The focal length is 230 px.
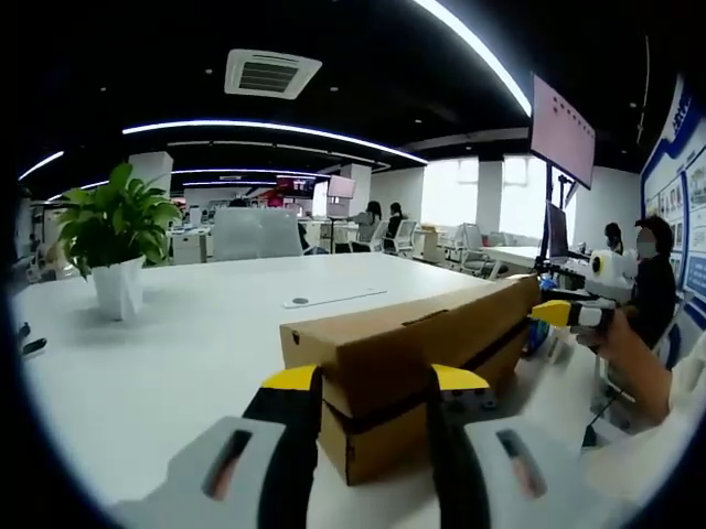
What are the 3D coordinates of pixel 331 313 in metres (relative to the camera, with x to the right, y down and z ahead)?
(-0.082, 0.099, 0.486)

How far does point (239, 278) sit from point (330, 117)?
11.861ft

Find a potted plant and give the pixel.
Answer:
[109, 237]

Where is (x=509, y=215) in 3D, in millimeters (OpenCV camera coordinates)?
(2798, -1047, 3978)

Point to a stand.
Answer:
[546, 214]

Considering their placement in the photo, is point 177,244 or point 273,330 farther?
point 177,244

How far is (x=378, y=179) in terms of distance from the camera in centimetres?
589.4

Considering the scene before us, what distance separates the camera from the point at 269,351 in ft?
1.051

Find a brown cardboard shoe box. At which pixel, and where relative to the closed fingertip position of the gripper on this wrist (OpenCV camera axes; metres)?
(419, 342), offset (0.030, -0.010, -0.004)

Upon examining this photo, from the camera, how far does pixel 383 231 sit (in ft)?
10.739

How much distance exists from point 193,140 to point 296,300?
509.8 cm

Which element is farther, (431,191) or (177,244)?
(431,191)

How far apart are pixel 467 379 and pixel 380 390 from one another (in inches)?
1.73

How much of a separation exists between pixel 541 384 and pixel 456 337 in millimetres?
260

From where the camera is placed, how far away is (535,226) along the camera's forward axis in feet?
11.682

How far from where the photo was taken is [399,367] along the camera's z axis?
0.112 meters

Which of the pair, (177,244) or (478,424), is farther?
(177,244)

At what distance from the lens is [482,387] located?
8.1 cm

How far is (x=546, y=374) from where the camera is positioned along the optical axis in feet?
0.857

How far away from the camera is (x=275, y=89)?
6.349 ft

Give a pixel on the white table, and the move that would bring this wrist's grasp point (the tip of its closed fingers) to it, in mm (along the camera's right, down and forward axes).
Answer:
[189, 352], offset (-283, 84, 141)
